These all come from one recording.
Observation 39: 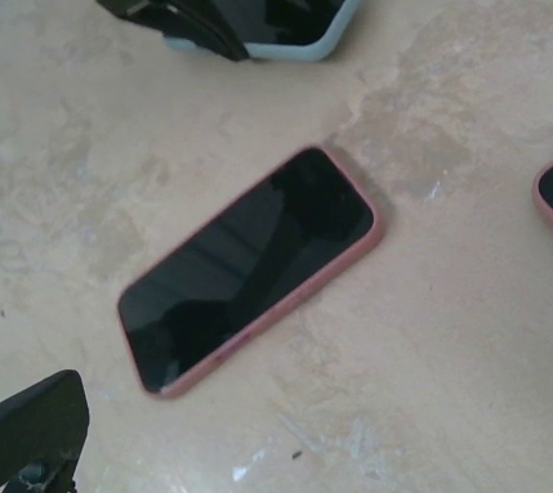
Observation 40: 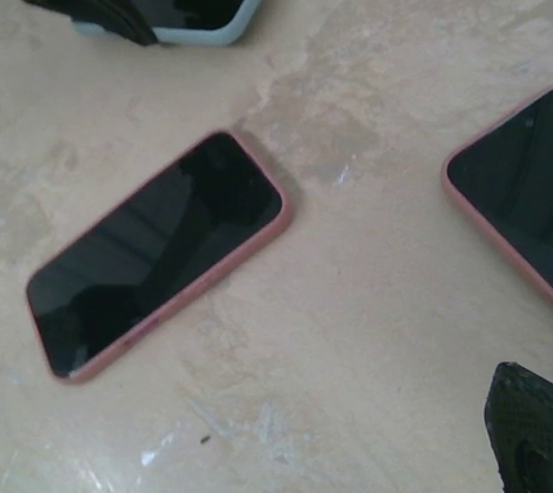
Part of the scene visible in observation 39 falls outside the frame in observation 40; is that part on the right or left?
left
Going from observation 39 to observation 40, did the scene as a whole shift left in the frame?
yes
